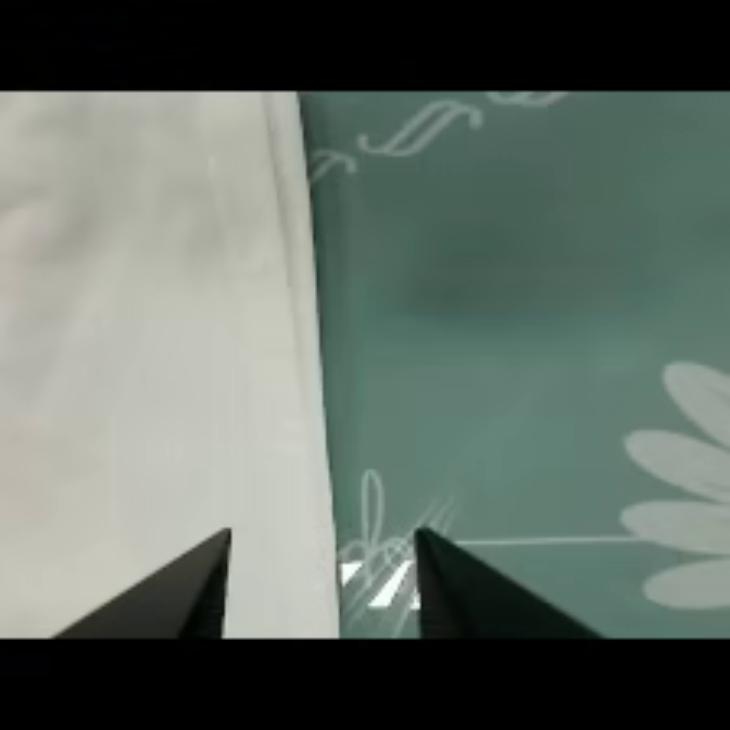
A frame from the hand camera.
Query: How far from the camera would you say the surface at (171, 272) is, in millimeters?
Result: The camera is 242 mm from the surface at (171, 272).
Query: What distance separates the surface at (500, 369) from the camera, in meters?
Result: 0.195 m from the camera.
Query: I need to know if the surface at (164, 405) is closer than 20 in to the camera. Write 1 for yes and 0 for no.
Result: 1
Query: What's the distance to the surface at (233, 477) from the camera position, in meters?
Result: About 0.262 m from the camera.
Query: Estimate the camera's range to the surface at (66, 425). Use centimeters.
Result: 29.0 cm, roughly.
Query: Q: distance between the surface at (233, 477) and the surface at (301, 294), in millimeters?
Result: I'd say 76 mm.
